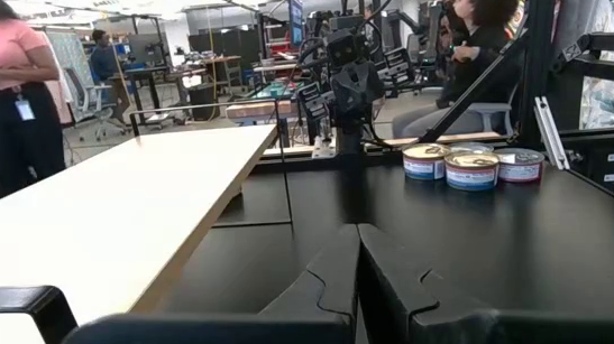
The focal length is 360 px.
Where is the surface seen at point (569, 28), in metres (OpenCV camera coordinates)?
(2.349, -1.287, 3.118)

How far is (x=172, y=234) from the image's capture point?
211mm

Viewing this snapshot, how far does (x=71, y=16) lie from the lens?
376.5cm

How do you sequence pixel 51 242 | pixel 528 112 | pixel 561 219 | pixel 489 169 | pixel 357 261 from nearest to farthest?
1. pixel 357 261
2. pixel 51 242
3. pixel 561 219
4. pixel 489 169
5. pixel 528 112

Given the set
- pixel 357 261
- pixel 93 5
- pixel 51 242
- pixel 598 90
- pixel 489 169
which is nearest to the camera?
pixel 357 261

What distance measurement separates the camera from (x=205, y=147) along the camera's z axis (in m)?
0.412

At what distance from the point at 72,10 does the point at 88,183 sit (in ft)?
14.361

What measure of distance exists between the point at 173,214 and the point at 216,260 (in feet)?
0.803

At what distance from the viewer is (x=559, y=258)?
14.67 inches

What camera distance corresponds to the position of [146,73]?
160.21 inches

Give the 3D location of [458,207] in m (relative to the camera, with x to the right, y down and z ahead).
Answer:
(0.218, 0.052, 0.511)

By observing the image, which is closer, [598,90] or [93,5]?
[598,90]

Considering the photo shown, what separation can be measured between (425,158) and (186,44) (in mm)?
4032

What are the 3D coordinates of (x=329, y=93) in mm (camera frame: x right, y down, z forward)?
(37, -127, 593)

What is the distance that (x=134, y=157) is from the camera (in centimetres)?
39.5

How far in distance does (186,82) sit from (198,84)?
147 millimetres

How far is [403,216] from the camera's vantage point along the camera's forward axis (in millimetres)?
510

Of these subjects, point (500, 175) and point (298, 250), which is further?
point (500, 175)

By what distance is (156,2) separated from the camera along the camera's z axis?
3935mm

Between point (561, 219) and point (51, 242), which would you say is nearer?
point (51, 242)

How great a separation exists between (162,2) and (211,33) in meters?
0.573

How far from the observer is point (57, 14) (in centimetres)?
372.1

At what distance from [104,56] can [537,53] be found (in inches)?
167.83
